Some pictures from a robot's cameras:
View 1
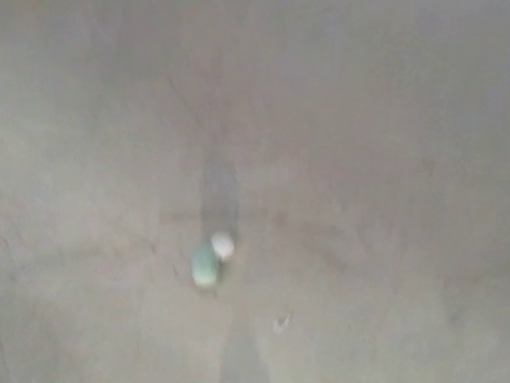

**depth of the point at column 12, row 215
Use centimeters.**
38 cm

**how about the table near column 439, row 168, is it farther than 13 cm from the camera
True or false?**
true

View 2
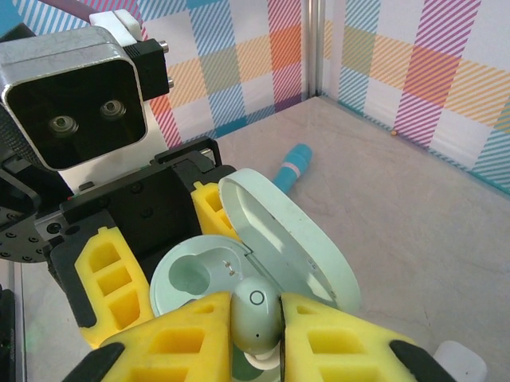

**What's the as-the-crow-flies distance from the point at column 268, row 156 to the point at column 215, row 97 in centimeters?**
20 cm

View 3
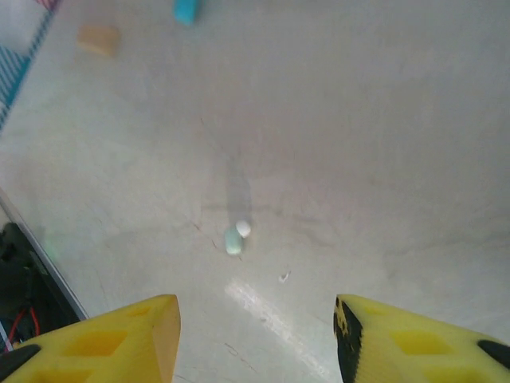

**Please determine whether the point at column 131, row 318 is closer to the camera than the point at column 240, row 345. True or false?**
true

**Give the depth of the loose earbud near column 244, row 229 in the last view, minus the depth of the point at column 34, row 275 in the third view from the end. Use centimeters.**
-10 cm

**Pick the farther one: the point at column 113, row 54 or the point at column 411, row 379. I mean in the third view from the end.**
the point at column 113, row 54

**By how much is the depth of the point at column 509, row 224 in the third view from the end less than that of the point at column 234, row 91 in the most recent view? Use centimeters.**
6 cm

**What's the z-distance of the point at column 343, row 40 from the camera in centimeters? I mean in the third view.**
24 cm

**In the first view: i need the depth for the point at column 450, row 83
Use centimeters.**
25 cm

